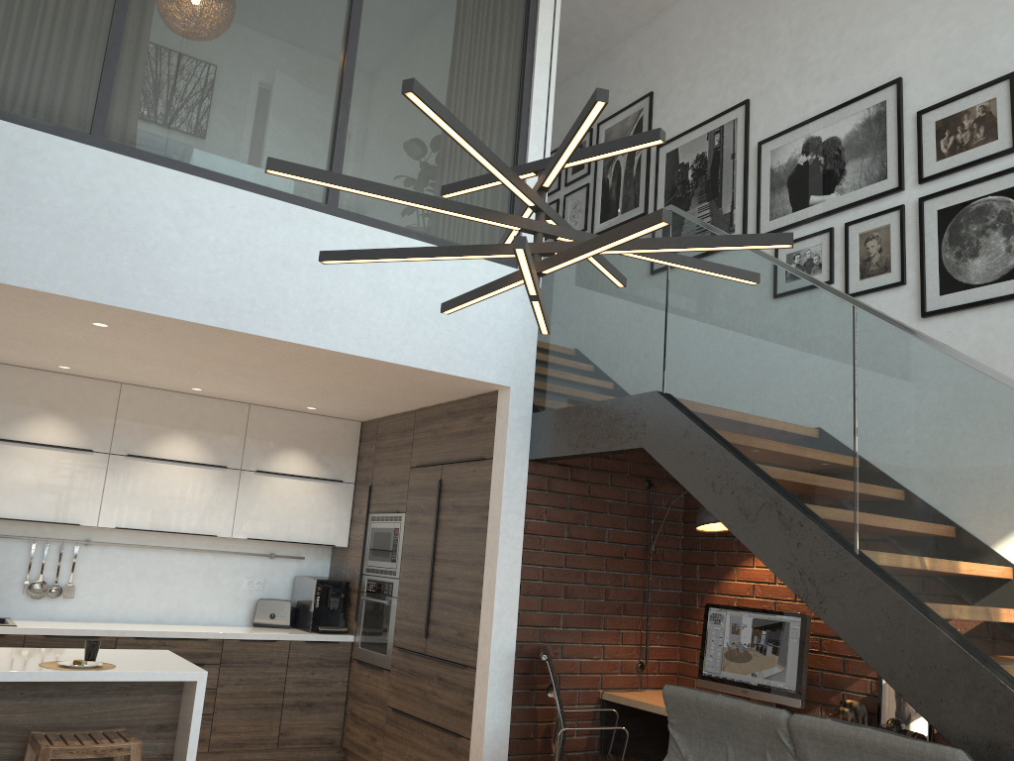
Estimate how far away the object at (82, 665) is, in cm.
374.5
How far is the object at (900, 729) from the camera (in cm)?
392.5
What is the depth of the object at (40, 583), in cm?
569.7
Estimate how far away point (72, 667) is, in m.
3.78
